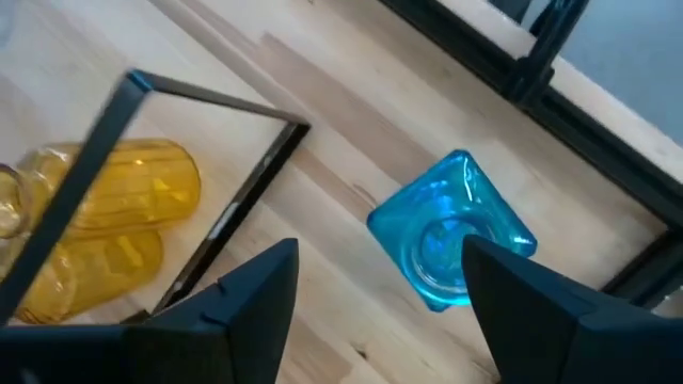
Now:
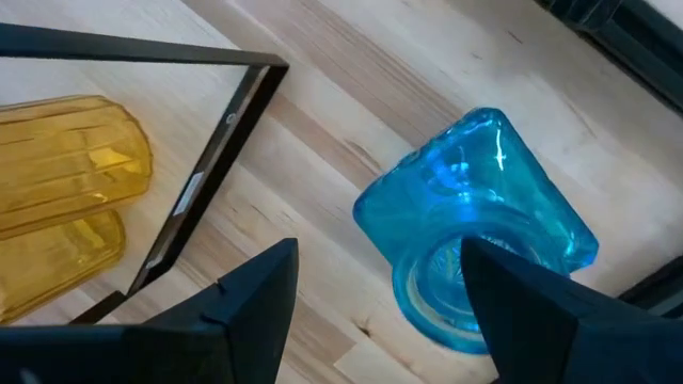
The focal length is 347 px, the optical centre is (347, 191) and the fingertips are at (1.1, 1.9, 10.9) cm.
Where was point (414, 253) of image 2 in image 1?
[411, 242]
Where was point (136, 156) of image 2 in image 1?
[186, 186]
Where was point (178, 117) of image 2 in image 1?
[226, 158]
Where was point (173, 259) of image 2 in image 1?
[193, 284]
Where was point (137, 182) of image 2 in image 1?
[184, 207]
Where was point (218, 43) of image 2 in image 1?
[264, 103]
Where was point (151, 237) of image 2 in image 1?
[184, 259]
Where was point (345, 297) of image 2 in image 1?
[345, 321]
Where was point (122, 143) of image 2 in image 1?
[178, 175]
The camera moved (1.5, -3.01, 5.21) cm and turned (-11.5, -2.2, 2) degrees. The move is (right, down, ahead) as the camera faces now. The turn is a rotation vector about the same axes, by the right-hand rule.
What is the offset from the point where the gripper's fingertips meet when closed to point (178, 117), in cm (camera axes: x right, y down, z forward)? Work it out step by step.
In image 1: (226, 158)
Lens distortion: small
With the camera's turn undone = (226, 158) rotated by (11.5, 2.2, -2) degrees = (234, 90)
Shift in x = 234 - 178 = 56 px
Pixels from centre = 234 - 347 = -113 px
Depth = (focal length × move right - pixels from centre × move ahead) / shift = (347 × 1.5 - (-113) × 5.21) / 56 = (520.5 - (-588.73)) / 56 = 1109.23 / 56 = 19.8 cm
Right of the camera = (x - centre x) × depth / focal length = (178 - 347) × 19.8 / 347 = -9.6 cm
Down from the camera = (y - centre y) × depth / focal length = (117 - 191) × 19.8 / 347 = -4.2 cm
From the fingertips = (right, down, depth) - fingertips = (-9.6, -4.2, 19.8) - (1.1, 1.9, 10.9) = (-10.7, -6.1, 8.9) cm
Between the fingers? no
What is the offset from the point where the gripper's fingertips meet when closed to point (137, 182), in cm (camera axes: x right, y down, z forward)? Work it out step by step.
In image 1: (184, 207)
Lens distortion: small
With the camera's turn undone = (184, 207) rotated by (11.5, 2.2, -2) degrees = (198, 143)
Shift in x = 198 - 137 = 61 px
Pixels from centre = 198 - 347 = -149 px
Depth = (focal length × move right - pixels from centre × move ahead) / shift = (347 × 1.5 - (-149) × 5.21) / 61 = (520.5 - (-776.29)) / 61 = 1296.79 / 61 = 21.3 cm
Right of the camera ≈ -13.1 cm
Down from the camera ≈ -0.5 cm
From the fingertips = (right, down, depth) - fingertips = (-13.1, -0.5, 21.3) - (1.1, 1.9, 10.9) = (-14.2, -2.4, 10.4) cm
Between the fingers? no
